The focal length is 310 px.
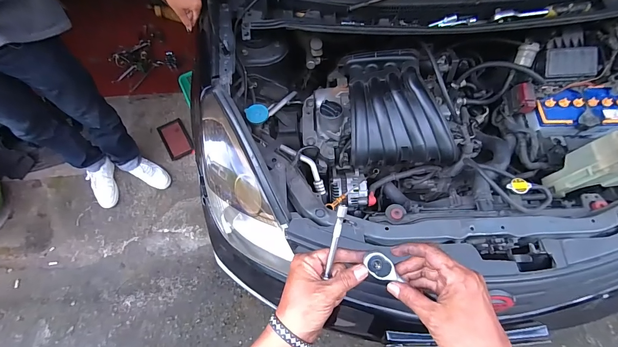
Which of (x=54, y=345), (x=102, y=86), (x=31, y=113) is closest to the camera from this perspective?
(x=31, y=113)

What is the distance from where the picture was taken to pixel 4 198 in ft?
5.34

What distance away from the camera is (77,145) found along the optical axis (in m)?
1.39

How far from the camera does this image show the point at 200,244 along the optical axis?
5.053ft

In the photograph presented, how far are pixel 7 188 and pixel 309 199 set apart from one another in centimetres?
180.5

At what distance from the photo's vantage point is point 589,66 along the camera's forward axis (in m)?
0.89

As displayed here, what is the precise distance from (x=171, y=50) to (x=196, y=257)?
1.40 m

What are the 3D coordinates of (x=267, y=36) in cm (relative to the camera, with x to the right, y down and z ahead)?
(-13.0, -42.9, 96.7)

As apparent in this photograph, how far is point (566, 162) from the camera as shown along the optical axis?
34.45 inches

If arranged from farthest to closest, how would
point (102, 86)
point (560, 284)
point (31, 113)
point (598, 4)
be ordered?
point (102, 86), point (31, 113), point (598, 4), point (560, 284)

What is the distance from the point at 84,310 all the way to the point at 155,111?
107.2 centimetres

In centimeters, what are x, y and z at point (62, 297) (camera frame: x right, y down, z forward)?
(-115.7, 58.1, 144.9)

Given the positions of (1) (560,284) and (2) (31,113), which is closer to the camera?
(1) (560,284)

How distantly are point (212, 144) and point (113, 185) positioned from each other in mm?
1028

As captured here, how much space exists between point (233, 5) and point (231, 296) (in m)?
1.19

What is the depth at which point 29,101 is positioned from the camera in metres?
1.13

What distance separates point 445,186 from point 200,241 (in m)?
1.16

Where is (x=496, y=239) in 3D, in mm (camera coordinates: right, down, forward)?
(464, 163, 766)

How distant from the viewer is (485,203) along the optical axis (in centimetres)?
83.1

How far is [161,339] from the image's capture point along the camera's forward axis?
1.36 m

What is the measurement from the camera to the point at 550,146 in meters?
0.87

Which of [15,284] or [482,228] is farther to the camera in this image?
[15,284]

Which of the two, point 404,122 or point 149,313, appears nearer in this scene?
point 404,122
